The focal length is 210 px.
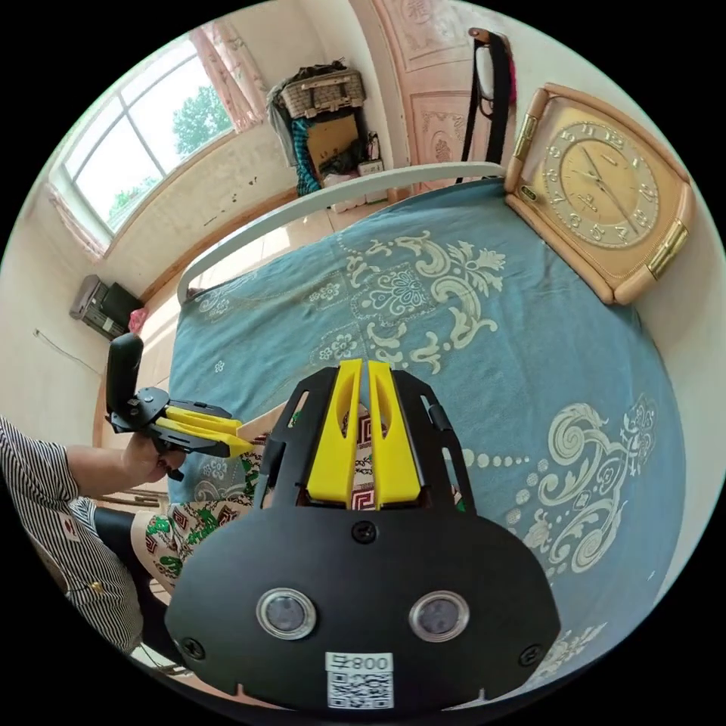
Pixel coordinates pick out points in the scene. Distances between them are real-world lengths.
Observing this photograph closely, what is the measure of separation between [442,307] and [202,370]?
19.74 inches

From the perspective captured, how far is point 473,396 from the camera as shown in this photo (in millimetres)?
264

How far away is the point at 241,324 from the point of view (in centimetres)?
41.4

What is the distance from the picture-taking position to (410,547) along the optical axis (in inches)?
1.61

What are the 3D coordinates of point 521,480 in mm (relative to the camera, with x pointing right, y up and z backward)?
(206, -143, -206)

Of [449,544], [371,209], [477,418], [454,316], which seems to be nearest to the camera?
[449,544]

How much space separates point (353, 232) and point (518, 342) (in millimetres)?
410

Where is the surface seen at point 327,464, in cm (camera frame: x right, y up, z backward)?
(-1.1, -3.2, -6.7)

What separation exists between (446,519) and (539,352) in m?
0.331

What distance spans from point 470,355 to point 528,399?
0.107 metres

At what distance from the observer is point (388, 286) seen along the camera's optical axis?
0.362 metres

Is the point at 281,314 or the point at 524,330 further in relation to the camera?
the point at 281,314

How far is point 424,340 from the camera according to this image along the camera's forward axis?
310 mm

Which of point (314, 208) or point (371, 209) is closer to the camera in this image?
point (314, 208)

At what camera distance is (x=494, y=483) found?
216 millimetres

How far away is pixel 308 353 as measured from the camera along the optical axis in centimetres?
34.8

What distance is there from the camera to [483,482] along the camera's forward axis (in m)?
0.220

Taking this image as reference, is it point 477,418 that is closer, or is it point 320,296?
point 477,418

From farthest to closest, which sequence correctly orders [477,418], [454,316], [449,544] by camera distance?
[454,316] > [477,418] > [449,544]

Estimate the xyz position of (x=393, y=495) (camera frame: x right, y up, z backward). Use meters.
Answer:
(0.010, -0.039, -0.059)

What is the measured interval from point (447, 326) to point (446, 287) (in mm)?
79

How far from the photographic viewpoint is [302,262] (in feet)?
1.445

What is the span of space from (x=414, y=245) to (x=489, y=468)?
415 millimetres
